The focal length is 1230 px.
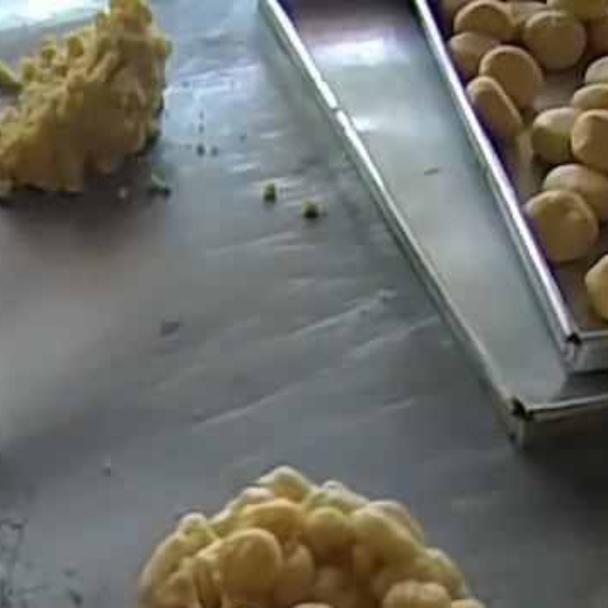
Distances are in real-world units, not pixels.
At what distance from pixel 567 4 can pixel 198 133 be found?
26.2 cm

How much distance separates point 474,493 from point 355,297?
0.456 feet

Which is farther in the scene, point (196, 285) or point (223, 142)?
point (223, 142)

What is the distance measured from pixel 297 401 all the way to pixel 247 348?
0.04 metres

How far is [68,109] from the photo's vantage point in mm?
681

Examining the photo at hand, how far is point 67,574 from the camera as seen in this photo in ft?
1.59

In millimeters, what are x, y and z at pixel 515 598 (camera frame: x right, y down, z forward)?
(84, 116, 490)

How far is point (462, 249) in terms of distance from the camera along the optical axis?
26.24 inches

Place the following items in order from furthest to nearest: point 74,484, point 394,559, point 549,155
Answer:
point 549,155, point 74,484, point 394,559

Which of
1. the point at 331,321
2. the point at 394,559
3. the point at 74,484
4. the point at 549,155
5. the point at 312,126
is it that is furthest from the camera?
the point at 312,126

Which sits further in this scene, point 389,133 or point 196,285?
point 389,133

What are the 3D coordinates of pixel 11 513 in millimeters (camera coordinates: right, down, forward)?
(-117, 84, 513)

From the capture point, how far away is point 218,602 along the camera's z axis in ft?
1.42

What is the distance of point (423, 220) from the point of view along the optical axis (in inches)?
27.20

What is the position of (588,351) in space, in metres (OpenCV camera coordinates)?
(0.132, 0.022, 0.563)

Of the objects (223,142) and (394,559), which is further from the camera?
(223,142)

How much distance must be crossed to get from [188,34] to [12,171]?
224 millimetres

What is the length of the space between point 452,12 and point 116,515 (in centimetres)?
44.1

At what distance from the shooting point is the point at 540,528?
0.51 metres

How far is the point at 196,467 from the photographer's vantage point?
1.753 feet

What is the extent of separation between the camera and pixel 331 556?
1.462 feet

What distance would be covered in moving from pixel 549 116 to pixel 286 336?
0.22 metres

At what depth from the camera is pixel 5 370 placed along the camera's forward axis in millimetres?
579
